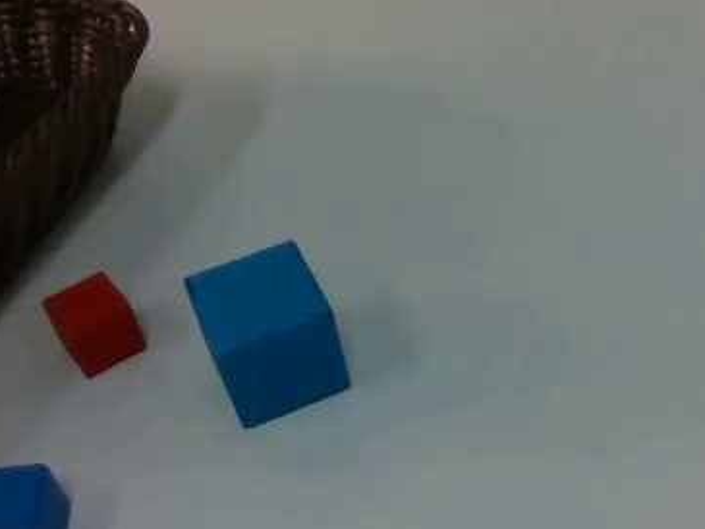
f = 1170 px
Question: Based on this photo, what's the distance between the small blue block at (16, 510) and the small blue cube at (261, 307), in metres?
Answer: 0.119

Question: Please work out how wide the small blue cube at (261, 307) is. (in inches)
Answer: 2.0

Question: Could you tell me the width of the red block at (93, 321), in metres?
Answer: 0.031

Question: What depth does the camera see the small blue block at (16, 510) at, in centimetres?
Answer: 44.2

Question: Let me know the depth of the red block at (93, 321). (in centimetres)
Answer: 50.5

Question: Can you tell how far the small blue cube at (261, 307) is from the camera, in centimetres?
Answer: 47.3

